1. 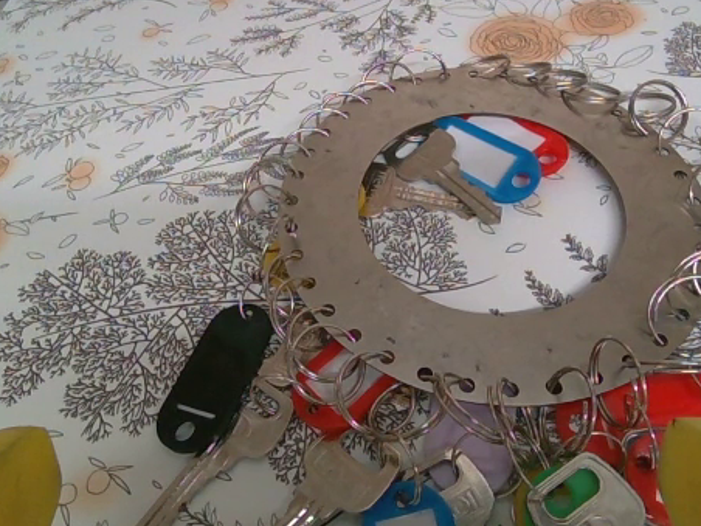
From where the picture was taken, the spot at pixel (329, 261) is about 201 millimetres away.
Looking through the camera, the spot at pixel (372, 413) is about 168 millimetres away.
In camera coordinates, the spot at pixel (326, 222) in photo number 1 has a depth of 210 millimetres.
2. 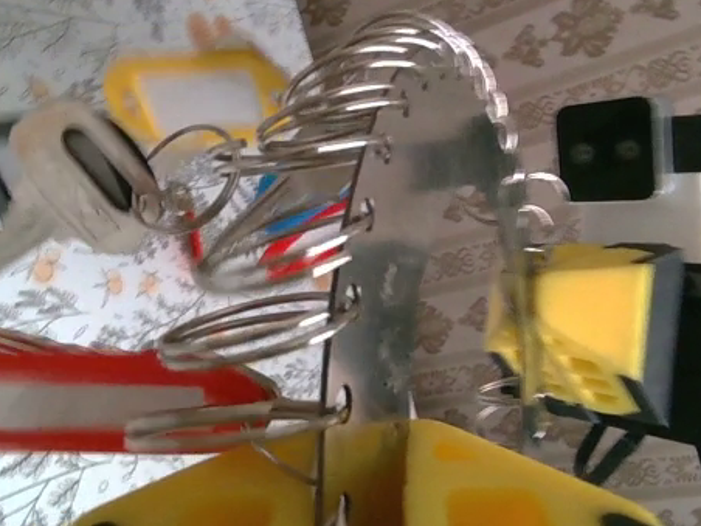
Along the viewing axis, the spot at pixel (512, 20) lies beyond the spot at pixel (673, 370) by 441 millimetres.
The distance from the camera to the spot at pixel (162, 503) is 70 millimetres.
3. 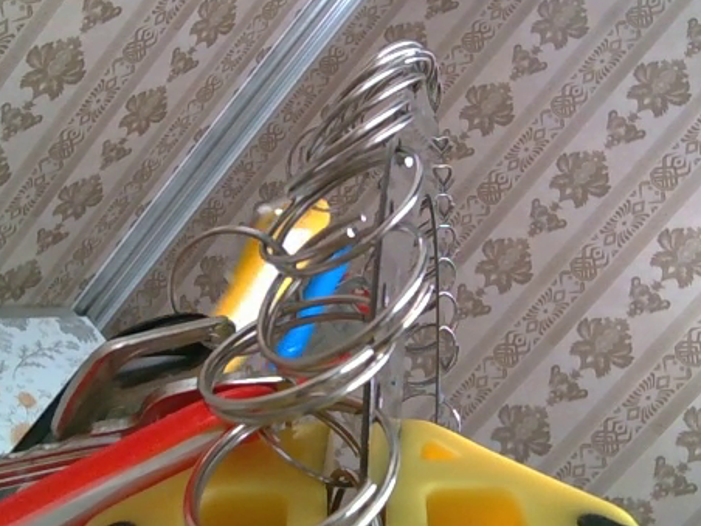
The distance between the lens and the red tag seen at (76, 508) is 77 millimetres.
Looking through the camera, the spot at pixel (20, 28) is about 520 millimetres away.
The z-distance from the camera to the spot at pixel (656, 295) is 677 millimetres.
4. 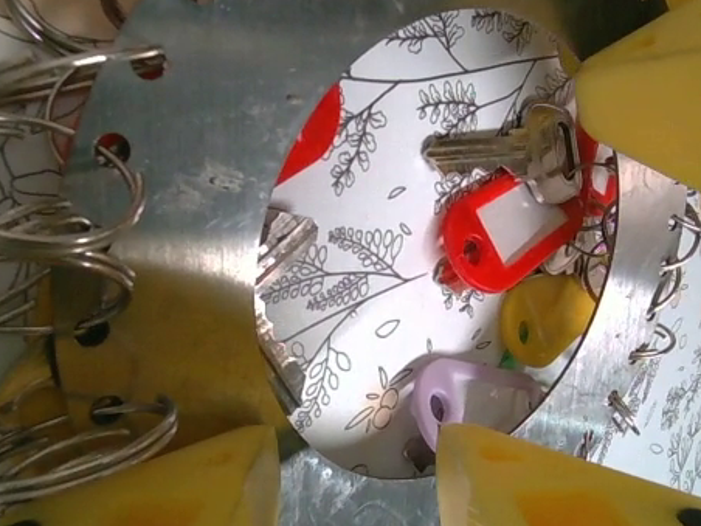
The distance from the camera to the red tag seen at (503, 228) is 140 millimetres.
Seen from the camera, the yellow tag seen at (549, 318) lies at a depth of 146 millimetres.
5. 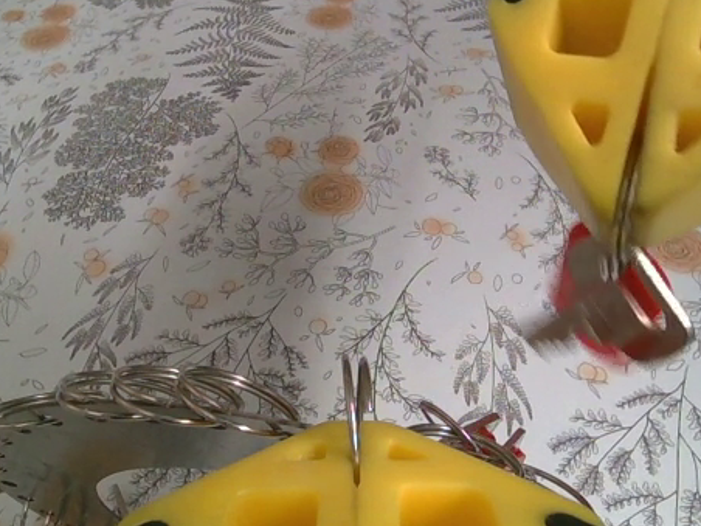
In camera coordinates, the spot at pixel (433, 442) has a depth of 82 millimetres.
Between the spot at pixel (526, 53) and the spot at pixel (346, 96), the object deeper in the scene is the spot at pixel (346, 96).
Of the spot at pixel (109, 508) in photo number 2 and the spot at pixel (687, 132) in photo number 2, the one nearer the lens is the spot at pixel (109, 508) in photo number 2.
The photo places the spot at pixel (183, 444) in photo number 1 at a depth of 167 millimetres.
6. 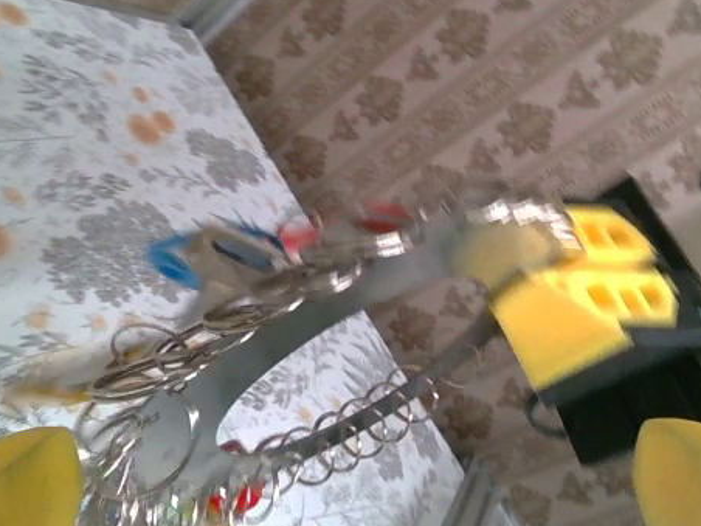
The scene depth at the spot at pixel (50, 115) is 532 millimetres.
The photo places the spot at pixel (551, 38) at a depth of 698 millimetres.
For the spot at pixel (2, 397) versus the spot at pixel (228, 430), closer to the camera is the spot at pixel (2, 397).
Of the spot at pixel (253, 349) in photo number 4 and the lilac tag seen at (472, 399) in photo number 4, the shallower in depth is the spot at pixel (253, 349) in photo number 4.
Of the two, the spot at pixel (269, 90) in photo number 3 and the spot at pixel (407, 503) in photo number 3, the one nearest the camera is the spot at pixel (407, 503) in photo number 3.
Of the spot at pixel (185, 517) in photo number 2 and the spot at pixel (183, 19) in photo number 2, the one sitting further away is the spot at pixel (183, 19) in photo number 2.
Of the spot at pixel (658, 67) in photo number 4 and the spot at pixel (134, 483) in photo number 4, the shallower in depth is the spot at pixel (134, 483) in photo number 4.
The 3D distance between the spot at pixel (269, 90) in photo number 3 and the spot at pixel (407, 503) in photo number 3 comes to 801 millimetres.
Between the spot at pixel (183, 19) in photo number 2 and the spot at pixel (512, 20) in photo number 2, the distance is 366 millimetres.
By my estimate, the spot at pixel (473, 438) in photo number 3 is 727 millimetres from the camera.
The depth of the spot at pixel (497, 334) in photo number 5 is 307 millimetres.
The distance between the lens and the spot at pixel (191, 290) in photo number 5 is 323 millimetres.
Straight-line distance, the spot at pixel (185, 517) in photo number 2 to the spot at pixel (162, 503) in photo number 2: 3 millimetres.
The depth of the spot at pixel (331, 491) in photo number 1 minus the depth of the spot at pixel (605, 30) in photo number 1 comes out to -102 millimetres.
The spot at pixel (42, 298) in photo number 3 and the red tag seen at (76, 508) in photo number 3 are 826 millimetres apart.
